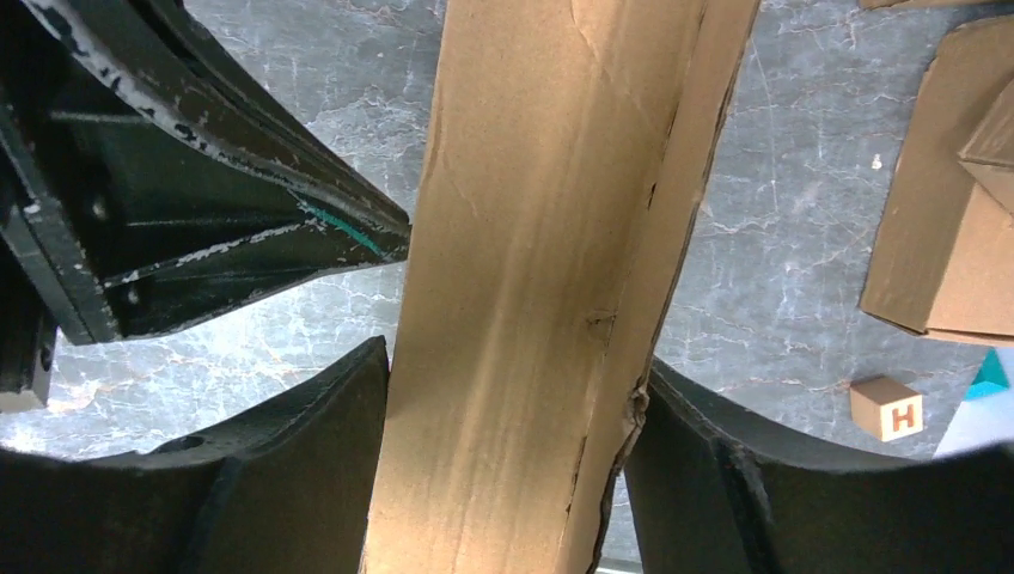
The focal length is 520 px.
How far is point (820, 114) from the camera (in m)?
0.32
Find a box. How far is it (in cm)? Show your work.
Position in the image: (885, 403)
Opposite edges: (886, 377), (886, 440)
Size in the image = 440 − 377 = 63 px
True size ≈ 4.5 cm
Depth = focal length × true size / size in the image = 520 × 4.5 / 63 = 37.1 cm
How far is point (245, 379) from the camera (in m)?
0.33
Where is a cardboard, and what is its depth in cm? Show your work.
Position in the image: (941, 262)
Opposite edges: (937, 50), (937, 337)
Size in the image = 337 − 50 = 287 px
True size ≈ 17.6 cm
Depth = focal length × true size / size in the image = 520 × 17.6 / 287 = 31.9 cm
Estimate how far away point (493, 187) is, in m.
0.13
